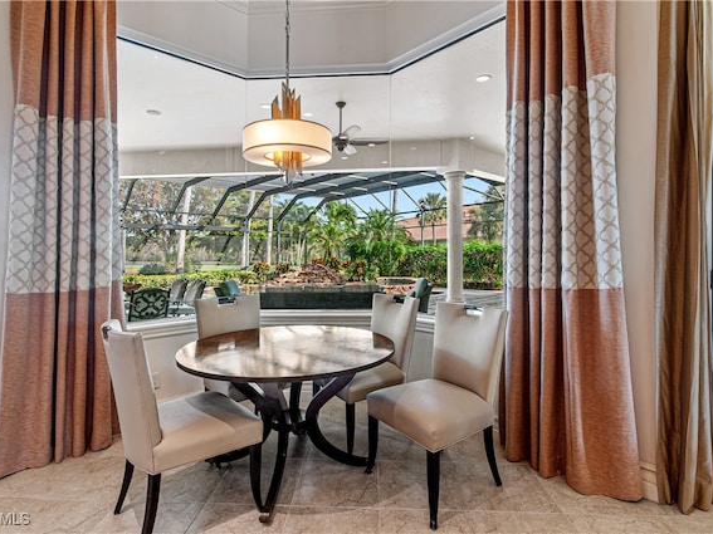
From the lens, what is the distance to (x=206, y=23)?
333 cm

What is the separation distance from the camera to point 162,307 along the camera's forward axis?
11.1 feet

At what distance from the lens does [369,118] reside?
4.09 metres

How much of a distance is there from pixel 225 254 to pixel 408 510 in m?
2.84

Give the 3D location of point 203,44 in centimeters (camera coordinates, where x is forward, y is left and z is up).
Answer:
(330, 136, 197)

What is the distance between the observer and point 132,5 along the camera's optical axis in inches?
114

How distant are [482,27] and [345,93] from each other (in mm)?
1434

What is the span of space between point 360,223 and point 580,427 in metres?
2.52

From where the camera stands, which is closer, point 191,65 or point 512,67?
point 512,67

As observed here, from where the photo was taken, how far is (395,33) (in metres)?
3.47

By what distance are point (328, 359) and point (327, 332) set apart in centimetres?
65

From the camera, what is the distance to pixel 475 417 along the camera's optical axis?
6.53ft

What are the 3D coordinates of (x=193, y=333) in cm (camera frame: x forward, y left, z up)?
(333, 147, -60)

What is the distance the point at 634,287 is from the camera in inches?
81.7

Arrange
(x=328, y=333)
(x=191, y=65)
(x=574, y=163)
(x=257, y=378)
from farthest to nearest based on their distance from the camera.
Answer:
(x=191, y=65) > (x=328, y=333) > (x=574, y=163) > (x=257, y=378)

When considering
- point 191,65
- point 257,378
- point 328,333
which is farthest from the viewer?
point 191,65

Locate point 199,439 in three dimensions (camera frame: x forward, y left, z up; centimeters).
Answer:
(168, 71, -78)

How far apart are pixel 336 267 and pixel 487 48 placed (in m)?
2.34

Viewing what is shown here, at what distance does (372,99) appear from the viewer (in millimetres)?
3929

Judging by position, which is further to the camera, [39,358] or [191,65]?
[191,65]

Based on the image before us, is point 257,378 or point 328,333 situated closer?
point 257,378

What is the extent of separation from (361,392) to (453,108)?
308 centimetres

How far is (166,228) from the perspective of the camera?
3503mm
